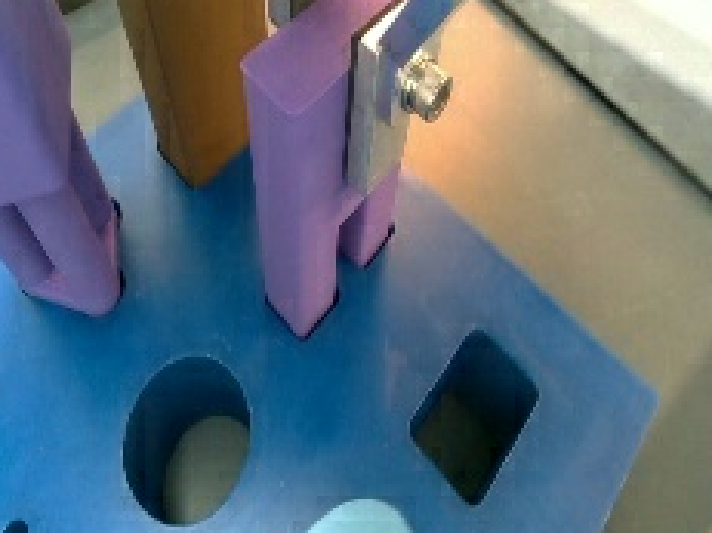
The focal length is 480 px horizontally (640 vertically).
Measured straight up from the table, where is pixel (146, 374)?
Its height is 4.8 cm.
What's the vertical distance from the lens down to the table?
It's 21.2 cm up.
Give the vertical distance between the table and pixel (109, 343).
It's 4.8 cm up.
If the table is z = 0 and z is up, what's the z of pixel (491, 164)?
It's 0.0 cm up.
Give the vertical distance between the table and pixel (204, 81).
It's 8.6 cm up.
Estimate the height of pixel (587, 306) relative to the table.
It's 0.0 cm up.
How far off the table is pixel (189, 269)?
Its height is 4.8 cm.
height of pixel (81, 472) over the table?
It's 4.8 cm up.
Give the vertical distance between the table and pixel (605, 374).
It's 4.8 cm up.
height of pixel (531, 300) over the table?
It's 4.8 cm up.
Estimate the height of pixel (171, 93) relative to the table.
Its height is 8.8 cm.
